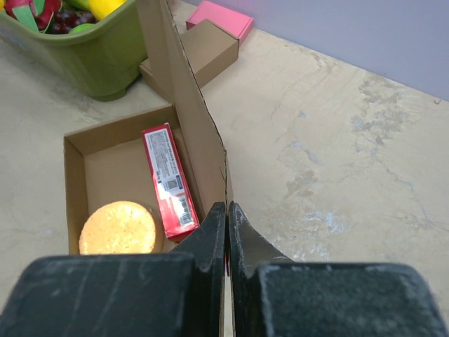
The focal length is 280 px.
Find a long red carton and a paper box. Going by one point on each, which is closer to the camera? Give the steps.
Long red carton: pixel (179, 219), depth: about 38.8 cm
Paper box: pixel (105, 156), depth: about 48.7 cm
Compare the depths: 38.8 < 48.7
Closer to the camera: long red carton
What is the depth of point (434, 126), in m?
0.541
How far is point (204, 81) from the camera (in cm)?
54.6
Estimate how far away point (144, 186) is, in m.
0.468
